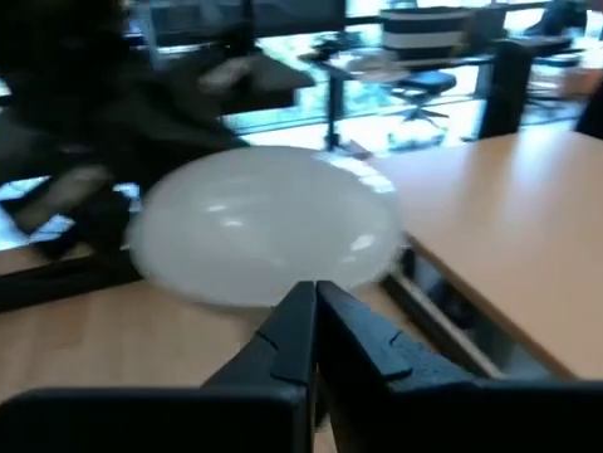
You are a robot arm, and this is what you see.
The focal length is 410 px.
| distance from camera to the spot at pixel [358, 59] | 84 inches |
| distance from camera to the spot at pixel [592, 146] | 43 inches |
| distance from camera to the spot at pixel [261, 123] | 121 inches |
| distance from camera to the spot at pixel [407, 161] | 41 inches |
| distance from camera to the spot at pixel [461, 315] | 24 inches |
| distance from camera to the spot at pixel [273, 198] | 6 inches |
